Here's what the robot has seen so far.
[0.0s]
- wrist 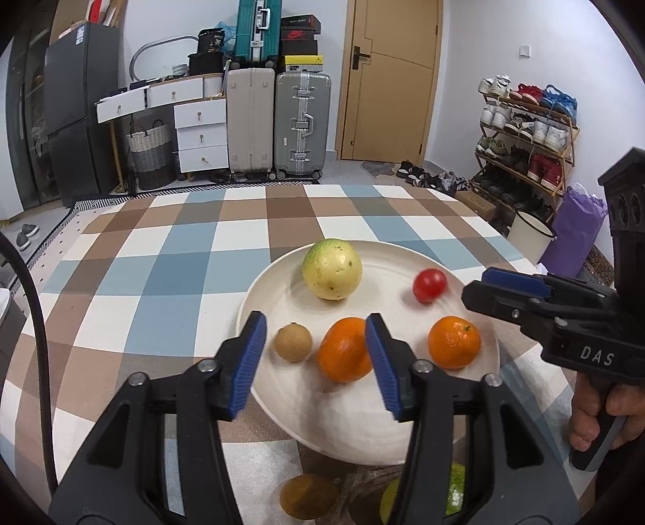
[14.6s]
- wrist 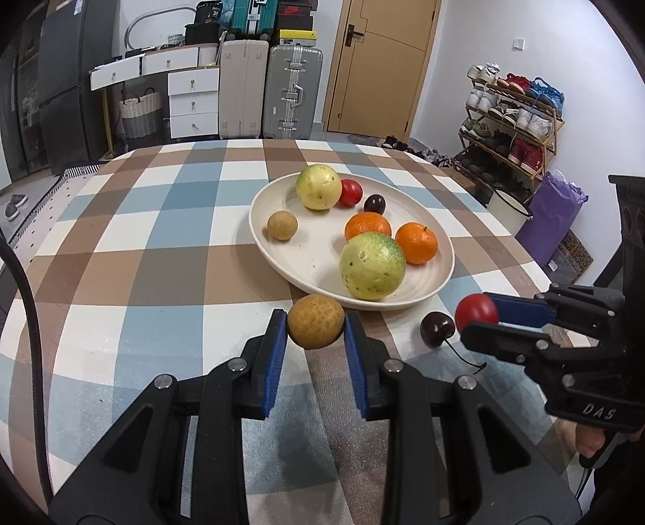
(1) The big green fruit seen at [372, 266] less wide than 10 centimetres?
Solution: yes
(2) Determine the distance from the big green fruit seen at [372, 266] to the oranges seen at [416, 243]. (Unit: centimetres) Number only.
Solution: 8.8
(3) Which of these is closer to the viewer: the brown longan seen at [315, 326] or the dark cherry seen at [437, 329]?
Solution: brown longan
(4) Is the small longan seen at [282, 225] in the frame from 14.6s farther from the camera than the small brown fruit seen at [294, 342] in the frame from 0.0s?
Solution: yes
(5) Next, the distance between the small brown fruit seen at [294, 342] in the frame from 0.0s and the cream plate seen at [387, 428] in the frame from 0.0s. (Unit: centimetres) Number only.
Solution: 9.7
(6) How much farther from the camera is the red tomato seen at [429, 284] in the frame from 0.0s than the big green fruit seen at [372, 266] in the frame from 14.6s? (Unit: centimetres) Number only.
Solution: 4.2
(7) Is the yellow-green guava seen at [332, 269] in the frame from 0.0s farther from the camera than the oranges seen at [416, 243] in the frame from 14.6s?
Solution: no
